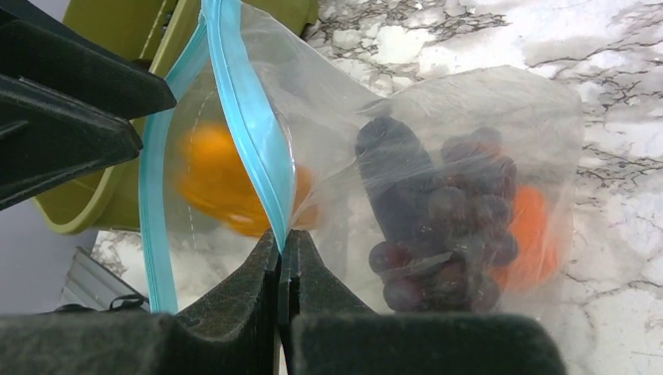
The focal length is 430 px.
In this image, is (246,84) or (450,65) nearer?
(246,84)

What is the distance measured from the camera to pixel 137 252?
0.60 m

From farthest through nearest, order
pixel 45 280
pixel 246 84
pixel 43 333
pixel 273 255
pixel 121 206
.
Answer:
pixel 45 280, pixel 121 206, pixel 246 84, pixel 273 255, pixel 43 333

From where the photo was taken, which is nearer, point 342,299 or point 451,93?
point 342,299

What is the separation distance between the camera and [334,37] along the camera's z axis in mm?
473

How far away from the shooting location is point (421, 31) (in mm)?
412

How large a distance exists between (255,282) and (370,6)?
422mm

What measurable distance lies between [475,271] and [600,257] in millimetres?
90

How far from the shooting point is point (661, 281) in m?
0.27

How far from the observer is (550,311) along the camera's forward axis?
29.6cm

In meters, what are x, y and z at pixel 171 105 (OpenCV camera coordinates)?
(-0.066, -0.034, 0.173)

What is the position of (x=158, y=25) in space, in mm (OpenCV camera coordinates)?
(-246, -231, 596)

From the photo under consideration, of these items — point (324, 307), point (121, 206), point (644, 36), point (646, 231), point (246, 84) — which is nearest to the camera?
point (324, 307)

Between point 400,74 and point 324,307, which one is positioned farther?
point 400,74

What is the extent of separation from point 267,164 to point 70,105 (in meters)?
0.07

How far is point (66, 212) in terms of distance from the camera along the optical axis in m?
0.43

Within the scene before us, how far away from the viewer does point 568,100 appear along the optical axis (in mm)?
321

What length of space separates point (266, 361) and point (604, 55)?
0.34 m

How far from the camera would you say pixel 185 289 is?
1.710ft

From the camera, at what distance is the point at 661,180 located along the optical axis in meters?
0.28

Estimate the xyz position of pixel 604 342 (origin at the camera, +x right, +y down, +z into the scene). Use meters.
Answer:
(0.172, 0.098, 0.280)

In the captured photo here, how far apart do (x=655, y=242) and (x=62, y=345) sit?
332 millimetres

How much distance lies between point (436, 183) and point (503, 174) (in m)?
0.05
